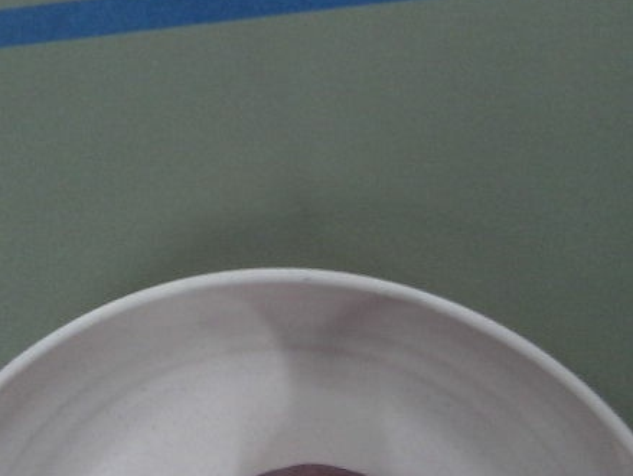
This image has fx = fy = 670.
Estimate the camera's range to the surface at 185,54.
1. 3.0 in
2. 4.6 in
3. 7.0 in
3.
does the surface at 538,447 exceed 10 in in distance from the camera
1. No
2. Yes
1.
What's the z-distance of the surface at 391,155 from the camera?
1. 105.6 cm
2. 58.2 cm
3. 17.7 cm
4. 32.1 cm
3.
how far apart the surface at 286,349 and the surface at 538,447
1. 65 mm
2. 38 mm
1.
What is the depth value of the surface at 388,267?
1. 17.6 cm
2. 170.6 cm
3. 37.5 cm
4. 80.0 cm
1.
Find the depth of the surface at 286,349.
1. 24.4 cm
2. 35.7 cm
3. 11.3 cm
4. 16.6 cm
4.
